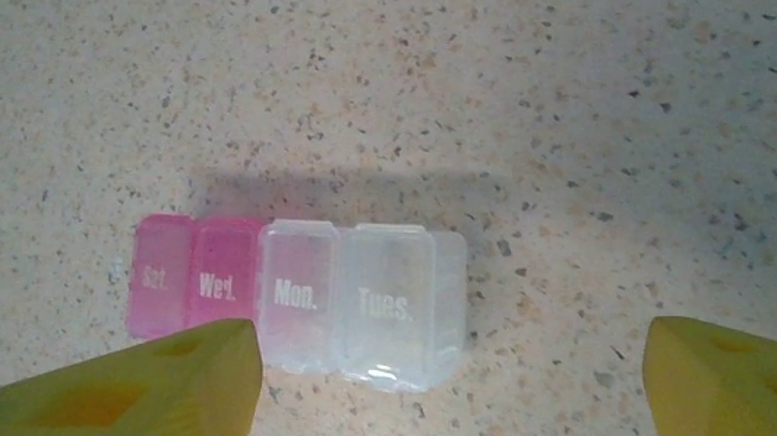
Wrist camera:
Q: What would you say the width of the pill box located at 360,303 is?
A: 41 millimetres
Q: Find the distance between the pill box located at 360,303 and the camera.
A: 149 millimetres
